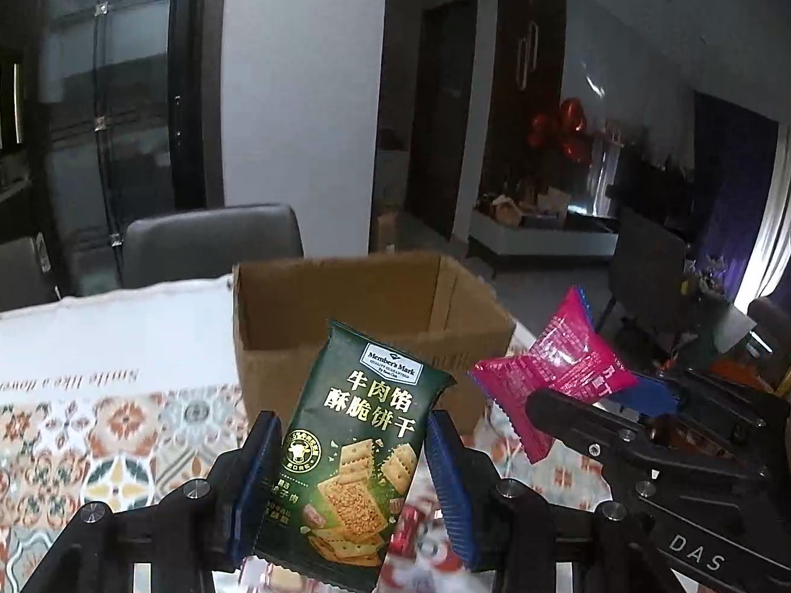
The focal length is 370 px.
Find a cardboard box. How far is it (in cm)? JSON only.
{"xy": [417, 301], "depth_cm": 42.8}
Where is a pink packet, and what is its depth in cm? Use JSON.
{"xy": [570, 361], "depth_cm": 13.8}
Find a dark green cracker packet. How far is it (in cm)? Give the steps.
Pixel: (354, 436)
Edge pixels: (285, 434), (410, 483)
Apparent span = √((410 - 285)² + (483 - 434)²) = 134 px
Actual span ≈ 4.2 cm
Depth = focal length · actual span / apparent span = 370 · 4.2 / 134 = 11.6 cm
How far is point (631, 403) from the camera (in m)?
0.129
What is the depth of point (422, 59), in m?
2.728
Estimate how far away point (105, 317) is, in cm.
52.6
